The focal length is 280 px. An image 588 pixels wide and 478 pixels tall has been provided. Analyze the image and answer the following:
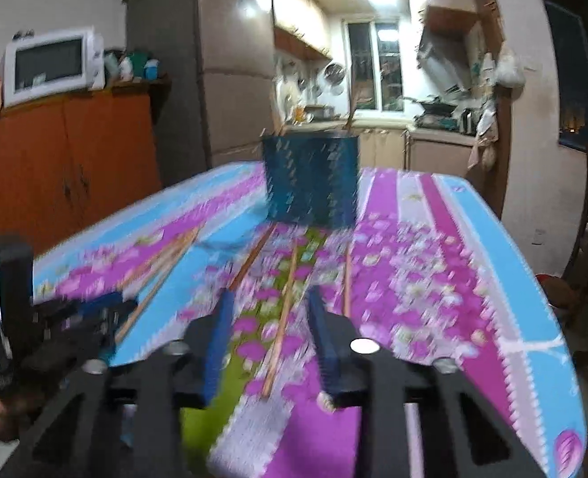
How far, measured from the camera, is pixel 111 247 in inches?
14.93

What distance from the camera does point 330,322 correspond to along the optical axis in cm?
9.5

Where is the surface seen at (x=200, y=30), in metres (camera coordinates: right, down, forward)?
(-0.346, -0.813, 0.792)

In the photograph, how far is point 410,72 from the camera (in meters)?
2.815

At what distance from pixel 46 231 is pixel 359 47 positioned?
383.9 cm

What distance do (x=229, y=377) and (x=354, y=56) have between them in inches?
154.29

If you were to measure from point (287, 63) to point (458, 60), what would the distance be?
1878 millimetres

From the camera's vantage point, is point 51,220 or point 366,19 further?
point 366,19

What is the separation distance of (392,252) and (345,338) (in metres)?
0.272

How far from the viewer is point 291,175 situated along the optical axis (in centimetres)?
38.3

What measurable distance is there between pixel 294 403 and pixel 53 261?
0.452m

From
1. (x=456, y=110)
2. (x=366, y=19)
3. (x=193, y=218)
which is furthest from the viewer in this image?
(x=366, y=19)

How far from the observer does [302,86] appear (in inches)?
121.12

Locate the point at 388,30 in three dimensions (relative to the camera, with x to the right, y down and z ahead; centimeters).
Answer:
(132.9, -273.0, 268.8)

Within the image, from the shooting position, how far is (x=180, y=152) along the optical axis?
1091 millimetres

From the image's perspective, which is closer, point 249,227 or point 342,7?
point 249,227

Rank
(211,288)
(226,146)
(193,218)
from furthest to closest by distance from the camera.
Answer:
(226,146) > (193,218) > (211,288)

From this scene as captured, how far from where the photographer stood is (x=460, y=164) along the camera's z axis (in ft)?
4.758

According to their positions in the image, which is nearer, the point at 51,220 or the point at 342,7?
the point at 51,220

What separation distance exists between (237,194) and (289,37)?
7.388 ft

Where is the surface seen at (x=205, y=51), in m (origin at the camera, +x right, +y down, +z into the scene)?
(-0.331, -0.737, 0.847)

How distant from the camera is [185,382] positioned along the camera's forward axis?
65 mm

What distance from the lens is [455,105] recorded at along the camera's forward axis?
70.53 inches
